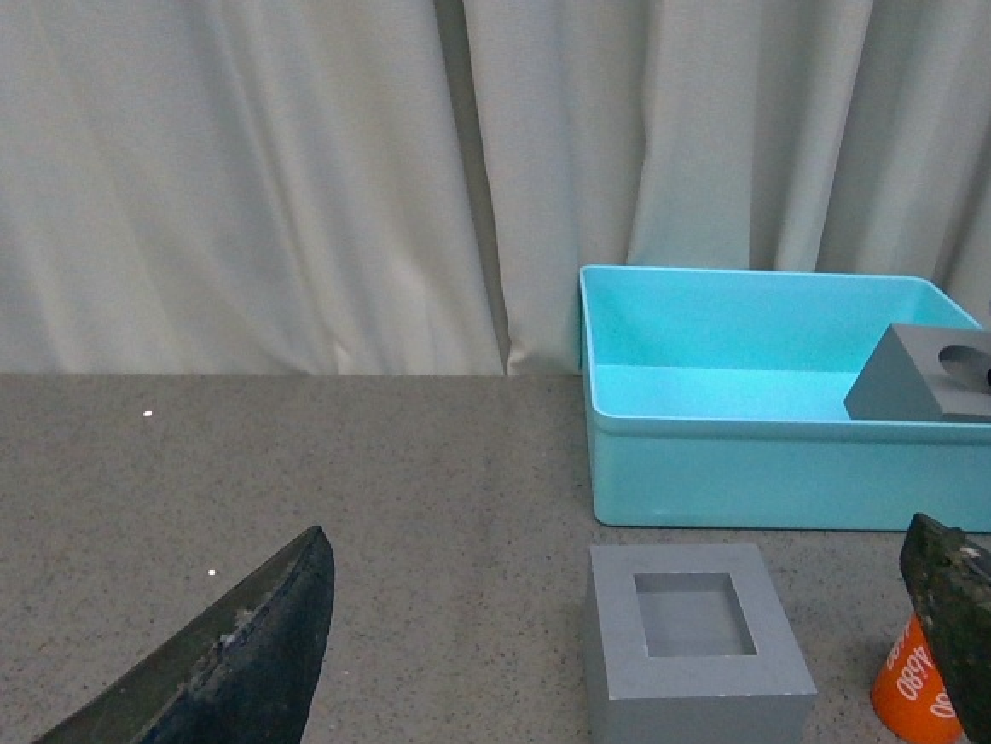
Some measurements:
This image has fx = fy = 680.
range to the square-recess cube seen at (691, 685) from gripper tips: 0.216 m.
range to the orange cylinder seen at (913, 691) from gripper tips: 0.320 m.
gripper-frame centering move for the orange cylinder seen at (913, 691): Right 0.176 m, down 0.222 m.
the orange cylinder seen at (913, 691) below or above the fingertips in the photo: Below.
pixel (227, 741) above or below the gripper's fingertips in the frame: Below.
